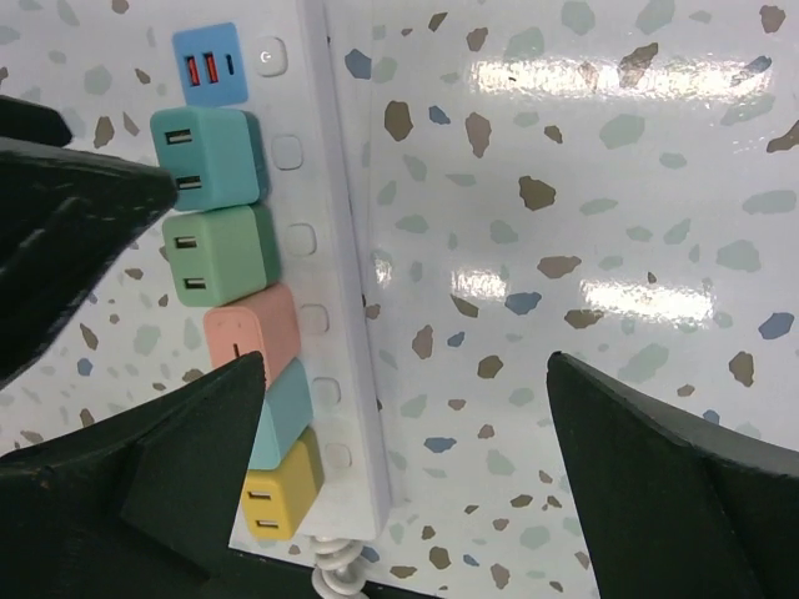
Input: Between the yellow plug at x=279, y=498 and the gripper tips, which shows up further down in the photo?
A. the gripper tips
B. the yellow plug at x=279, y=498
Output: B.
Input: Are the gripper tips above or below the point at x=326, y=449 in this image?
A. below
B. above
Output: B.
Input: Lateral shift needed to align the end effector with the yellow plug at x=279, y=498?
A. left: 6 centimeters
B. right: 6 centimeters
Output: A.
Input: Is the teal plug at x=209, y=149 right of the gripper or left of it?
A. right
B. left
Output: B.
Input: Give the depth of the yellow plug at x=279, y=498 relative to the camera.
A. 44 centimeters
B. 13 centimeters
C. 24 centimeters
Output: C.
